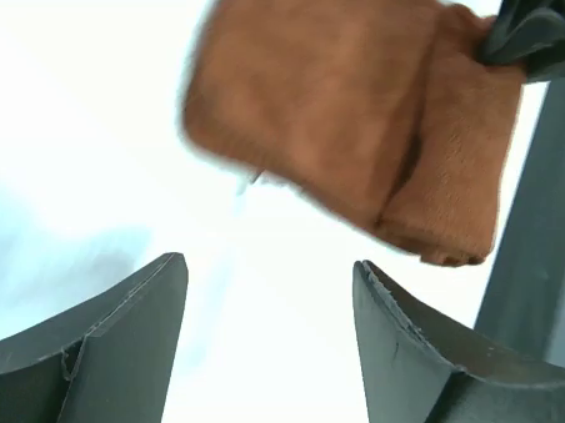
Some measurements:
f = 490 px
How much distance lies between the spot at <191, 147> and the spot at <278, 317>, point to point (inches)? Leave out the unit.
3.7
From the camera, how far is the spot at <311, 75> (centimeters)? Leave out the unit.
23.9
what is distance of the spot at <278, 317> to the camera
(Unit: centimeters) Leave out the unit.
24.6
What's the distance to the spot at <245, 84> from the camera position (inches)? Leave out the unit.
8.6
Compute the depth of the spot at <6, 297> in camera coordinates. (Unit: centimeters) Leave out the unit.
17.0
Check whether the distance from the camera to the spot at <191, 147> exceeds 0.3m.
no
